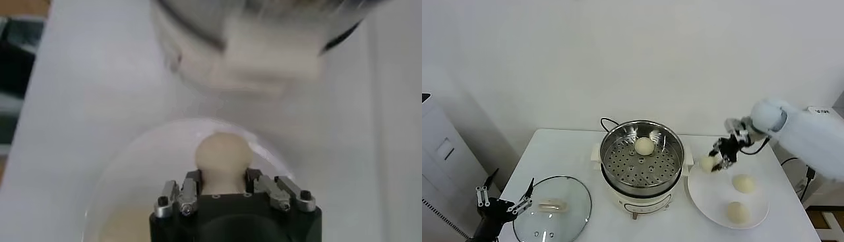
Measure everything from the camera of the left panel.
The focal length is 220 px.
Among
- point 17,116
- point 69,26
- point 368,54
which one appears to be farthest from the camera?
point 17,116

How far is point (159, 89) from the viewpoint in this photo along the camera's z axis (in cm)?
35.5

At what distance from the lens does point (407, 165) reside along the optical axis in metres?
0.407

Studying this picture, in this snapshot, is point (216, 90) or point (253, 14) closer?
point (253, 14)

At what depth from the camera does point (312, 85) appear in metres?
0.407

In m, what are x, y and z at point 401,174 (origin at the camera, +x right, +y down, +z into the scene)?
(0.352, 0.093, 0.400)

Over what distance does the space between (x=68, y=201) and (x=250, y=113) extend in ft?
1.000

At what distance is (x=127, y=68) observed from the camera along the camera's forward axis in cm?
35.3

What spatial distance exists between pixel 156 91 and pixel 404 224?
1.607 feet

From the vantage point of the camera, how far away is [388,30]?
1.531 ft

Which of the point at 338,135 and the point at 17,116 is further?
the point at 17,116

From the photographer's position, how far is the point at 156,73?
0.359 metres

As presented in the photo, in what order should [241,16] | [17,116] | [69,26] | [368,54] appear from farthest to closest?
1. [17,116]
2. [368,54]
3. [69,26]
4. [241,16]

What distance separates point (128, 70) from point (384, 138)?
481 mm

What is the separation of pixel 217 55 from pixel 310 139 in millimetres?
249

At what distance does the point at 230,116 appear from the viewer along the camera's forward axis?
366mm

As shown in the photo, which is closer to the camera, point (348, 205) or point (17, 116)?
point (348, 205)

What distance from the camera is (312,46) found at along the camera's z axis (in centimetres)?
18.8

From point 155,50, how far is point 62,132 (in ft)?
0.628

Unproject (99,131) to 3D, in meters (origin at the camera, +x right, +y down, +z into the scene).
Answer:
(-0.170, 0.009, 0.326)

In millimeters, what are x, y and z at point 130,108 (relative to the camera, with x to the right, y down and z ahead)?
(-129, -27, 341)

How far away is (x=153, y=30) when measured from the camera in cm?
37.4

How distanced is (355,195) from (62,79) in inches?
20.56
